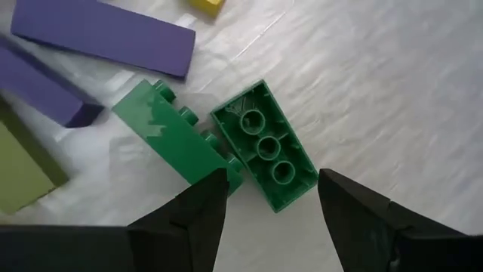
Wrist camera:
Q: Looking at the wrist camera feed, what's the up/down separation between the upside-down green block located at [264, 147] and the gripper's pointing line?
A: Up 0.5 cm
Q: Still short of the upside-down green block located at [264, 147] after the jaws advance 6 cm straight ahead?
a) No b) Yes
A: a
